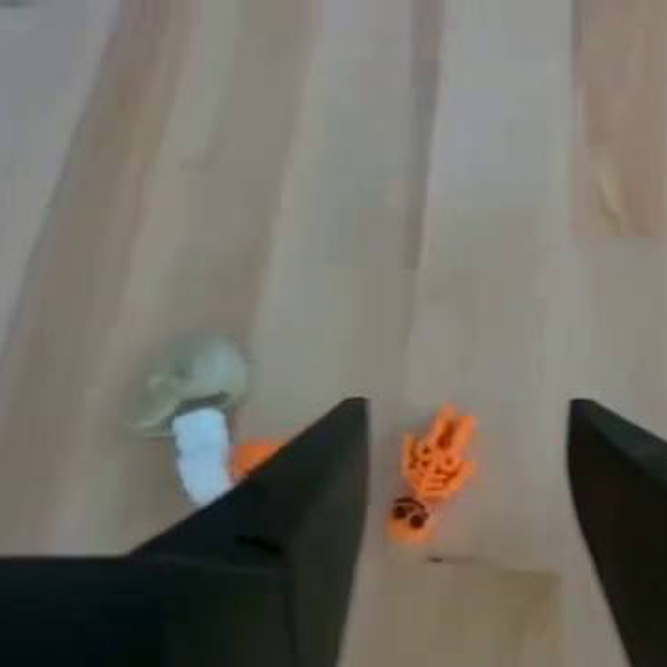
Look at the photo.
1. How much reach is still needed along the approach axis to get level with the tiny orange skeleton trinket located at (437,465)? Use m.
0.035 m
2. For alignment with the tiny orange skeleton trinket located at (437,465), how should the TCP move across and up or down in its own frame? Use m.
Left by 0.007 m; down by 0.029 m
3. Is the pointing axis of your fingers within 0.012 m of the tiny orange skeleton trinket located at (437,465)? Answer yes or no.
No
